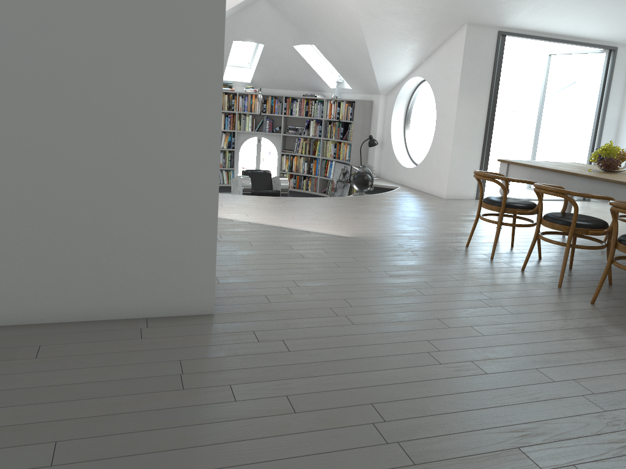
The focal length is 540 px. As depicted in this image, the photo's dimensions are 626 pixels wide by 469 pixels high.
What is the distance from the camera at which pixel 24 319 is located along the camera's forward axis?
8.97ft

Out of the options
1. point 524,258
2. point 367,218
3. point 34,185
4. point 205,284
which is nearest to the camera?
point 34,185

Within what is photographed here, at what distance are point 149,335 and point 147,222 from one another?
1.90ft

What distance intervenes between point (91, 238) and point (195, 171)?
0.62m

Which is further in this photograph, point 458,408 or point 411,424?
point 458,408

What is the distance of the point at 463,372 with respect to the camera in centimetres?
257

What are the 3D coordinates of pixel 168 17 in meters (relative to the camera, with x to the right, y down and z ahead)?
(-0.71, -0.98, 2.64)

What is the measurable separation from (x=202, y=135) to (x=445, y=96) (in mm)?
5832

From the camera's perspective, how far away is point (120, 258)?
9.24ft

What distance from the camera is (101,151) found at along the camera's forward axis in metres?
2.68

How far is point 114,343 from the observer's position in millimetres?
2604

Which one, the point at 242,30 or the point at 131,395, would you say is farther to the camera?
the point at 242,30

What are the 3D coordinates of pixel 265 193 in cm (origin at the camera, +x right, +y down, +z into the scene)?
(-79, -42, 905)

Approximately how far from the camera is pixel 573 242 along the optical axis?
14.7 ft

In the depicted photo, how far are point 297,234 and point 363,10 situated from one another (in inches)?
138

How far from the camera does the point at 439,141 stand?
26.4ft

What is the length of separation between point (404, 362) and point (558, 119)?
2791 centimetres

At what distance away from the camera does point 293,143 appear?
11361 millimetres

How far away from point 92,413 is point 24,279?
99 cm

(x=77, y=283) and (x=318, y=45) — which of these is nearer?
(x=77, y=283)

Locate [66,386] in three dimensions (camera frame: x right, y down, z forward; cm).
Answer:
(-100, 68, 220)

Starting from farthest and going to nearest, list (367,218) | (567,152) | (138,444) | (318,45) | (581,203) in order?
(567,152) → (318,45) → (581,203) → (367,218) → (138,444)

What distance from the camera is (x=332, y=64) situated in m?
9.77
